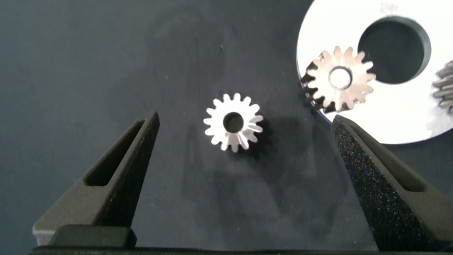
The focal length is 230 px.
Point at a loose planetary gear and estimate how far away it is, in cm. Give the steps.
Location: (232, 123)
Opposite edges: (209, 125), (263, 119)
Apparent span = sqrt((263 - 209)^2 + (125 - 119)^2) = 54 px
Actual span ≈ 3.9 cm
Depth = focal length * actual span / apparent span = 230 * 3.9 / 54 = 16.6 cm
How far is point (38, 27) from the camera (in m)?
0.21
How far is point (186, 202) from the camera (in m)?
0.20
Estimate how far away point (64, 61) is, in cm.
20.8
